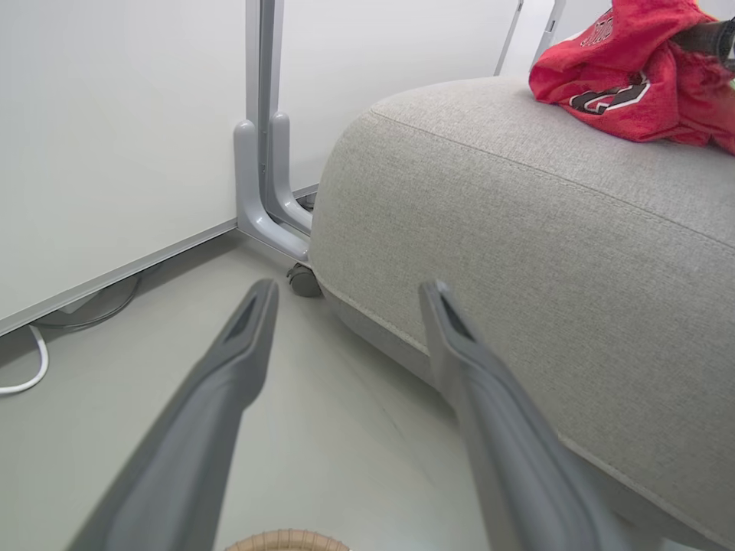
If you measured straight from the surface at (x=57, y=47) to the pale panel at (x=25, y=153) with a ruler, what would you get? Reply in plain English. A straight line from the surface at (x=57, y=47) to the pale panel at (x=25, y=153) would be 10.7 centimeters long.
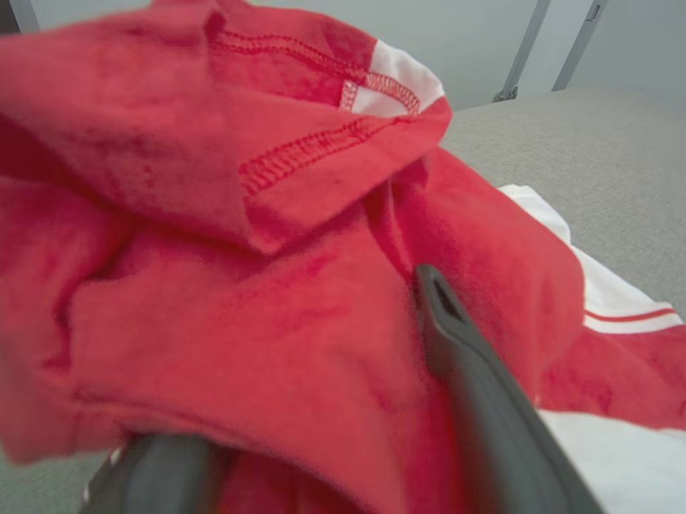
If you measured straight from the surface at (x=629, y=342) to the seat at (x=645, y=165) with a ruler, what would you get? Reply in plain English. A straight line from the surface at (x=629, y=342) to the seat at (x=645, y=165) would be 27.7 centimeters long.
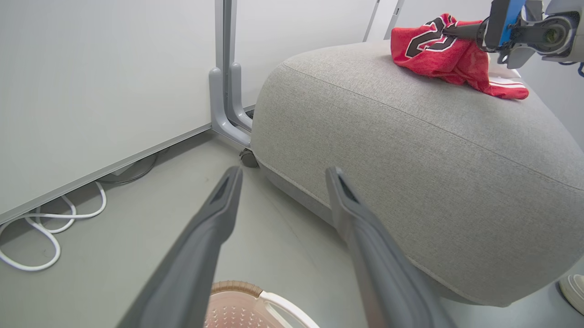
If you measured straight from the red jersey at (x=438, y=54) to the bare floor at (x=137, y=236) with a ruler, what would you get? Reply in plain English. A straight line from the red jersey at (x=438, y=54) to the bare floor at (x=137, y=236) would be 63.9 centimeters long.
